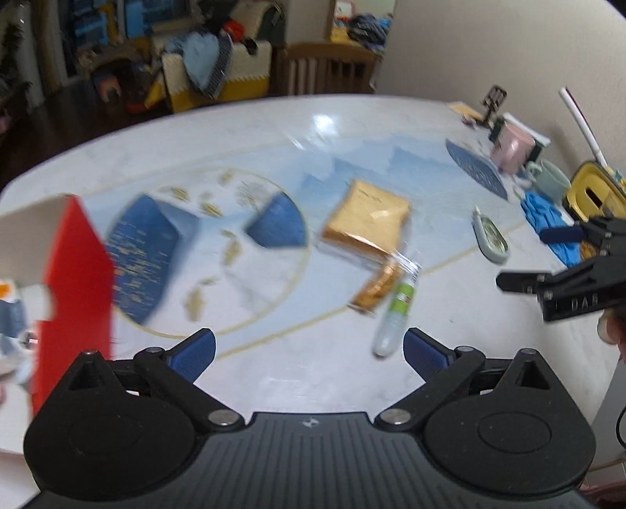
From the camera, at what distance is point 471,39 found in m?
0.639

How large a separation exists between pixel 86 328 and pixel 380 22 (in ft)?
13.158

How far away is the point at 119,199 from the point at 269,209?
0.213 m

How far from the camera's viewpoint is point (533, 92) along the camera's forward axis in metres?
0.554

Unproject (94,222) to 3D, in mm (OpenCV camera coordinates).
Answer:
(-282, -50, 305)

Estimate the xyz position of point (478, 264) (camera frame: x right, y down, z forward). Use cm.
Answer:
(22.0, 0.4, 33.9)

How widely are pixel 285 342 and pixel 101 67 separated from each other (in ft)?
11.269

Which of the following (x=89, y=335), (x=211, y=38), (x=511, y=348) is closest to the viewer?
(x=89, y=335)

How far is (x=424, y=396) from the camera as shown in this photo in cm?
6.4

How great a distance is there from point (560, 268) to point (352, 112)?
504 mm

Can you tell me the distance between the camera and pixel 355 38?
9.169 feet

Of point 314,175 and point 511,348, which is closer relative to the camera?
point 511,348

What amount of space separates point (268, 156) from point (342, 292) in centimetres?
24.4

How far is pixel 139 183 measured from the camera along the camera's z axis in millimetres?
355

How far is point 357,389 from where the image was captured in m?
0.232

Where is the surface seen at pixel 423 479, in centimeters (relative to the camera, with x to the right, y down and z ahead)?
(2.1, 4.1, 4.0)

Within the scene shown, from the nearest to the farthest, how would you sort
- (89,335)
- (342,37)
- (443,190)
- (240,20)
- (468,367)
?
(468,367)
(89,335)
(443,190)
(240,20)
(342,37)

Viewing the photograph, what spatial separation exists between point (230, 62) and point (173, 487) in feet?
6.505

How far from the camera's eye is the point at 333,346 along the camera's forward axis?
0.836ft

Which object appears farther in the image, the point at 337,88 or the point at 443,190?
the point at 337,88

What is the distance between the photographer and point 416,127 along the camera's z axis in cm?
56.1

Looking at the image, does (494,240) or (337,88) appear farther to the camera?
(337,88)

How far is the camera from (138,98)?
189.3cm
